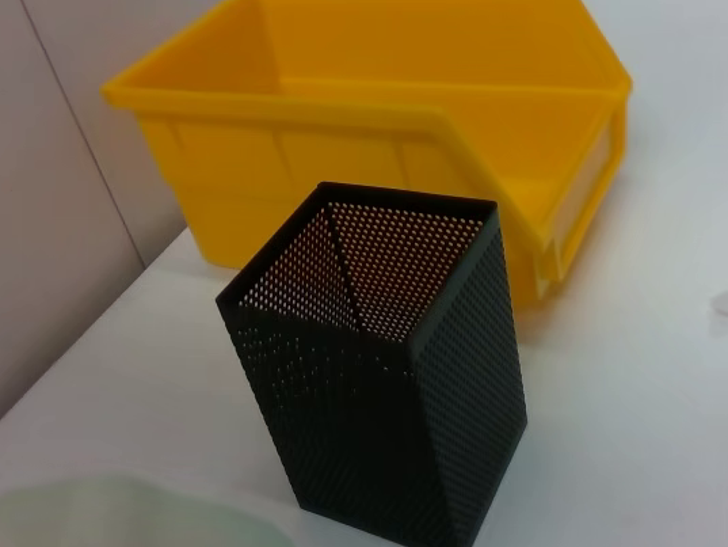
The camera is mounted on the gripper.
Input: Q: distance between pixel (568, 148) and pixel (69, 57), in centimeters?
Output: Roughly 26.6 cm in a straight line.
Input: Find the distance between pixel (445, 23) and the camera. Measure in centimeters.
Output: Looks like 43.3 cm.
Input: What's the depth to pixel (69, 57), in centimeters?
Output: The depth is 43.2 cm.
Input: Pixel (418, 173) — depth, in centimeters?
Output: 34.1 cm, roughly.
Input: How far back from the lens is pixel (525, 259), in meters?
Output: It's 0.340 m away.
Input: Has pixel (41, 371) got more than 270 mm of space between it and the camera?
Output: yes
